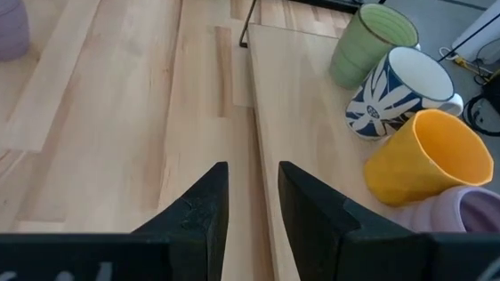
Q: If this image loads line by line from the bottom up, which of the green mug located at 380,30 or the white patterned mug located at 406,86 appears on screen first?
A: the white patterned mug
Q: In a selfie-style mirrored version of this photo, is the green mug located at 380,30 on the left side?
A: yes
